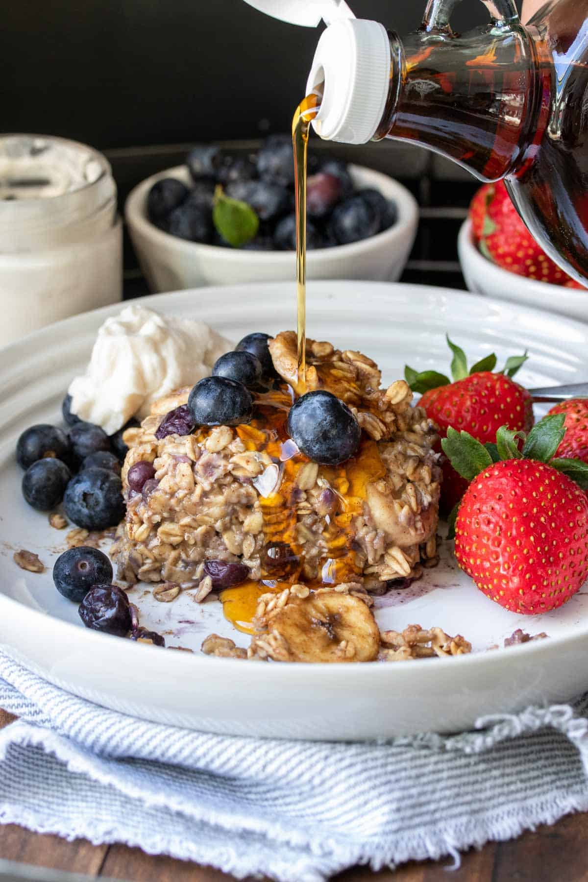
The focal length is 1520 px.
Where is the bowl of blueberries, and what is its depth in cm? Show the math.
Position in the image: (260, 220)
Endpoints: (128, 220), (416, 220)
Apparent size = 416 - 128 = 288 px
Physical size ≈ 10.8 cm
Depth = focal length * physical size / apparent size = 1520 * 10.8 / 288 = 57.0 cm
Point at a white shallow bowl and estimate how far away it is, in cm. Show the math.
Position in the image: (268, 265)
Endpoints: (135, 250), (413, 239)
Apparent size = sqrt((413 - 135)^2 + (250 - 239)^2) = 278 px
Physical size ≈ 10.2 cm
Depth = focal length * physical size / apparent size = 1520 * 10.2 / 278 = 55.8 cm
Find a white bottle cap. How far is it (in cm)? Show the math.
Position in the image: (351, 79)
Endpoints: (345, 142), (357, 18)
Apparent size = sqrt((357 - 345)^2 + (142 - 18)^2) = 125 px
Physical size ≈ 3.0 cm
Depth = focal length * physical size / apparent size = 1520 * 3.0 / 125 = 36.5 cm
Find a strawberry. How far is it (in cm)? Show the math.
Position in the image: (472, 405)
Endpoints: (442, 510), (493, 353)
Apparent size = sqrt((493 - 442)^2 + (510 - 353)^2) = 165 px
Physical size ≈ 4.8 cm
Depth = focal length * physical size / apparent size = 1520 * 4.8 / 165 = 44.2 cm
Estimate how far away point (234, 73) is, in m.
0.651
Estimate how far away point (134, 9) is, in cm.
62.6
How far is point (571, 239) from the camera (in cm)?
41.1
